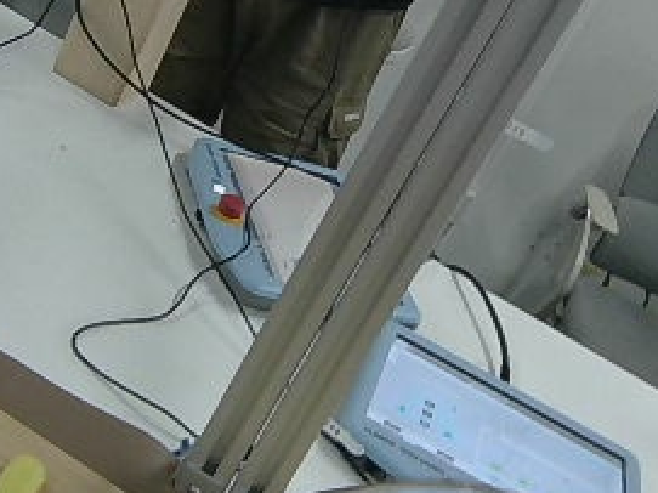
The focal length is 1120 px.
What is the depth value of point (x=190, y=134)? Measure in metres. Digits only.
1.38

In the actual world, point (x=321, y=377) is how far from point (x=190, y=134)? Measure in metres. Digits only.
0.76

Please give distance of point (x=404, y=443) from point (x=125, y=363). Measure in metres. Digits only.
0.26

